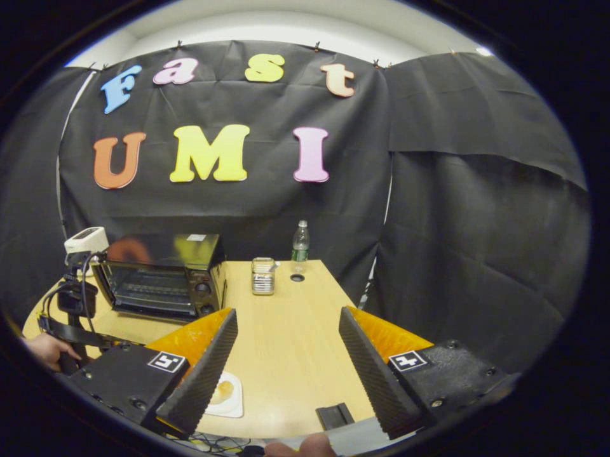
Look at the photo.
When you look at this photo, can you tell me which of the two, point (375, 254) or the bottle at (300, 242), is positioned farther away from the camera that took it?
point (375, 254)
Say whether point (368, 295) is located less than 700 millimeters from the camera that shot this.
no
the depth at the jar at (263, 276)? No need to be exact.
611 millimeters
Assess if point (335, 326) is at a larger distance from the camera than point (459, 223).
no
